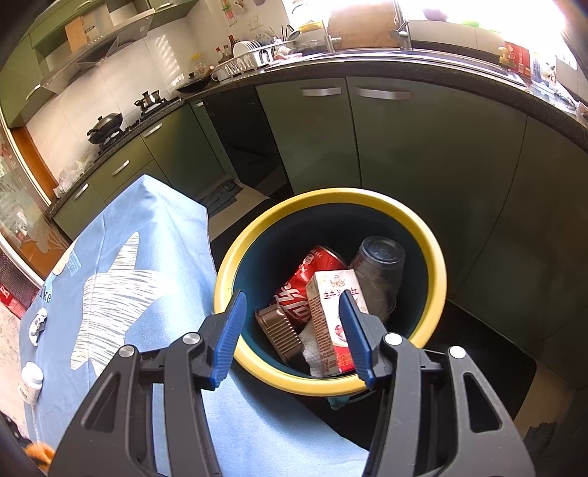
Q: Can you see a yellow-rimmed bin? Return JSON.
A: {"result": true}
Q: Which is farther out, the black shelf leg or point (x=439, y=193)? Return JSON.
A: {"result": null}
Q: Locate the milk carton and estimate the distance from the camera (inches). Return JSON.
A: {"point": [327, 319], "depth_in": 8}
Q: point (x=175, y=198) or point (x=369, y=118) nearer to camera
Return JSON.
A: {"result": "point (x=175, y=198)"}
